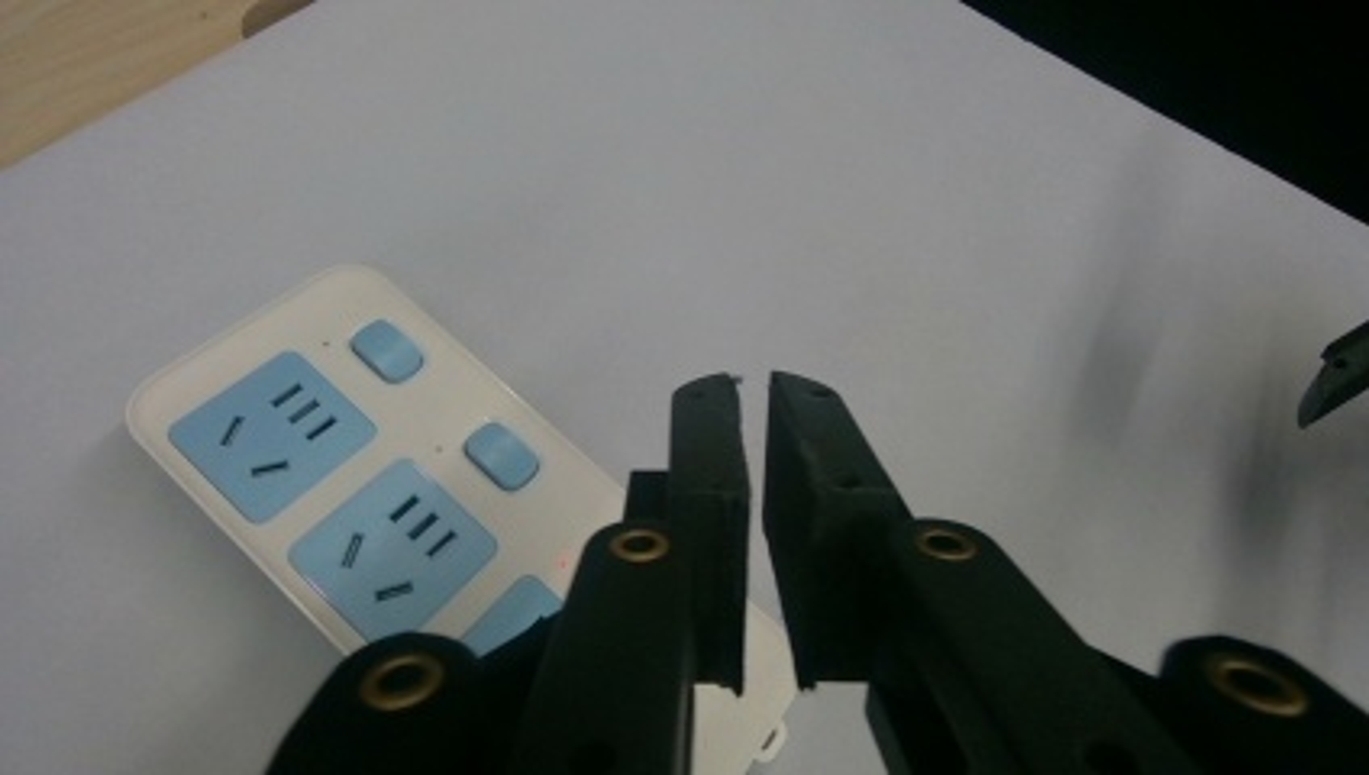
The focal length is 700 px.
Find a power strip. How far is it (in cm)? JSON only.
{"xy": [411, 502], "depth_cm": 16.7}
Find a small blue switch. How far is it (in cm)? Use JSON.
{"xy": [382, 347], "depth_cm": 18.1}
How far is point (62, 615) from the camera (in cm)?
16.5
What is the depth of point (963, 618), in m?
0.061
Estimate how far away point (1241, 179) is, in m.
0.366
